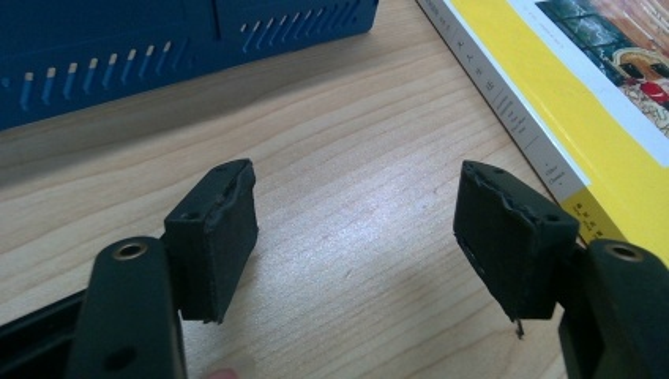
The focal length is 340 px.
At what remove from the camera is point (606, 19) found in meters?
0.191

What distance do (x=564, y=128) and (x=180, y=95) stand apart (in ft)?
0.541

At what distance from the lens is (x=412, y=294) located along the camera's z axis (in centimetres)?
11.5

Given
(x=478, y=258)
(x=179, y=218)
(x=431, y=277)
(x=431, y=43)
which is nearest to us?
(x=179, y=218)

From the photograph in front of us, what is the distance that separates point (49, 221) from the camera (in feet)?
0.362

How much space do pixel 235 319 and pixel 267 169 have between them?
55 millimetres

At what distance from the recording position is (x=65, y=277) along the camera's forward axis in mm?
102

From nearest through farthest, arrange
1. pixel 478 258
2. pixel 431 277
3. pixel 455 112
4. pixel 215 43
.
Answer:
pixel 478 258
pixel 431 277
pixel 215 43
pixel 455 112

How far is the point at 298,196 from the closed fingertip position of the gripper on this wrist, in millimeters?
29

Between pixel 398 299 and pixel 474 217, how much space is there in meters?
0.041

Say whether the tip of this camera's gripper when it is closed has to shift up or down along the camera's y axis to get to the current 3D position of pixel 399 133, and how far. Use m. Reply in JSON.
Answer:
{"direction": "up", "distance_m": 0.027}

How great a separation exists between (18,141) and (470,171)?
0.511ft

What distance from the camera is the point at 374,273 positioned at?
0.117 m

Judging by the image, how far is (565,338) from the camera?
0.220 feet

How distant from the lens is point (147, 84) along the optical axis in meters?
0.141

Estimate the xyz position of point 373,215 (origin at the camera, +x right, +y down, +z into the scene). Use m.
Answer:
(0.014, 0.010, 0.128)

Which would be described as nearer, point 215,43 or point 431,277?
point 431,277

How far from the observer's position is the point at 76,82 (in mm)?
125

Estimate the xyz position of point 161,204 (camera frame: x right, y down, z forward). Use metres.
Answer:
(-0.060, 0.005, 0.119)

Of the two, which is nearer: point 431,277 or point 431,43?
point 431,277

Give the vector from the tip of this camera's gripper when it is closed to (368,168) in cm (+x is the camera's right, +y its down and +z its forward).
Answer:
(0.4, -1.1, 2.8)

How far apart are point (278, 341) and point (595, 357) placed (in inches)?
3.03

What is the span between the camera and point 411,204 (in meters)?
0.133

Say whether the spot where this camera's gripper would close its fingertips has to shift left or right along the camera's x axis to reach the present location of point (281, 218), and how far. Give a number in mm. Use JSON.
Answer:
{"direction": "left", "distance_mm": 29}

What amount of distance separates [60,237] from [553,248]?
0.449ft

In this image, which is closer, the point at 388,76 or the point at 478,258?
the point at 478,258

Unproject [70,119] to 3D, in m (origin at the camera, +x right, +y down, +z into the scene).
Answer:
(-0.103, -0.027, 0.132)
